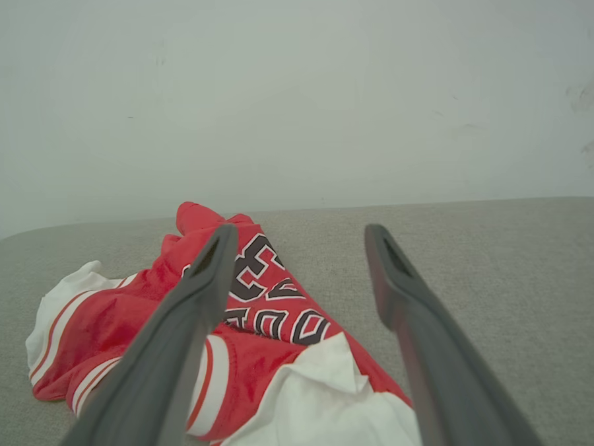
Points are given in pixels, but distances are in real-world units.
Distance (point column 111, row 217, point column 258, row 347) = 743 millimeters
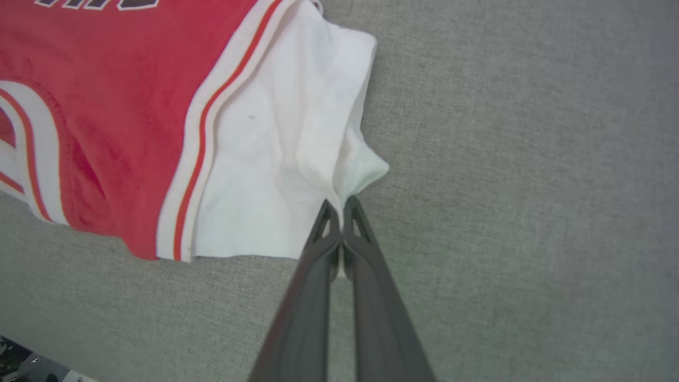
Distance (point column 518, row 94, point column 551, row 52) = 34 millimeters
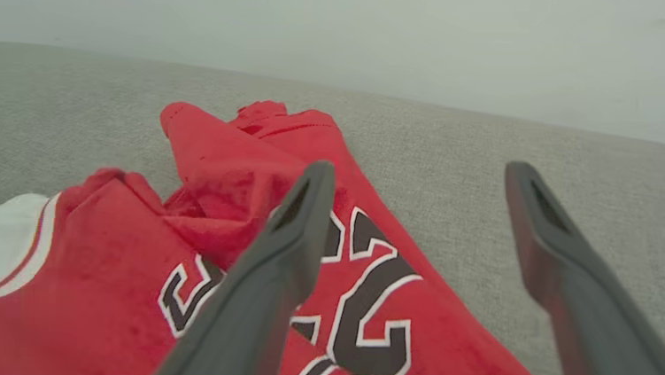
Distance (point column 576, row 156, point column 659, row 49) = 243 millimeters
